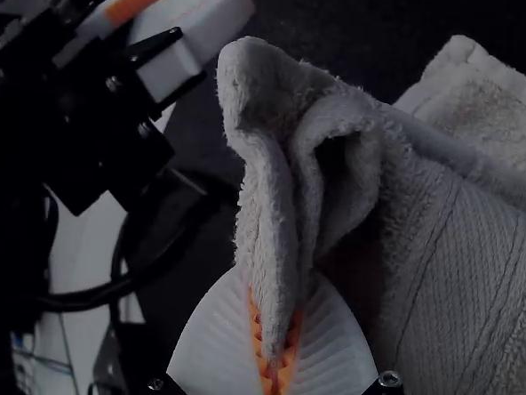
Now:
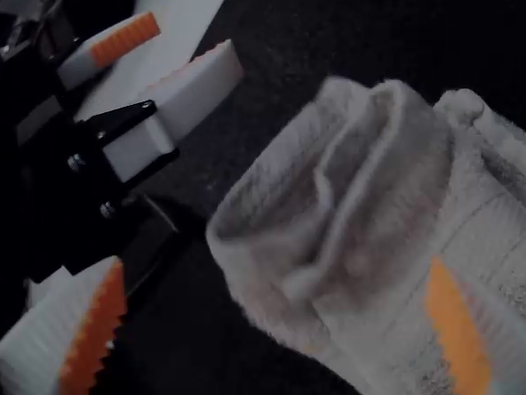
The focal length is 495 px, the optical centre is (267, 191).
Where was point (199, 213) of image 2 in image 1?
[225, 180]
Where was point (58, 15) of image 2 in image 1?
[67, 7]
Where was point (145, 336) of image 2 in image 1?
[177, 304]
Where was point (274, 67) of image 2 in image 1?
[288, 37]
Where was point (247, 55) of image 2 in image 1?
[261, 29]
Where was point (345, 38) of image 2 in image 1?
[351, 6]
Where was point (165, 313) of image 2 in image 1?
[197, 278]
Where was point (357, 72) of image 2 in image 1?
[365, 35]
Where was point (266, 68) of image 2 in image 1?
[281, 40]
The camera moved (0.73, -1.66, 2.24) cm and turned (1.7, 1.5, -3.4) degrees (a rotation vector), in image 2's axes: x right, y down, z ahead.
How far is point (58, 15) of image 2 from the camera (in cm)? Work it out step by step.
Same point in image 1: (67, 7)
Lens distortion: too large to triangulate
Depth ≈ 64.8 cm
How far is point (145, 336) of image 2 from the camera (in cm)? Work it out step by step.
Same point in image 1: (177, 304)
Lens distortion: too large to triangulate
Depth ≈ 37.8 cm
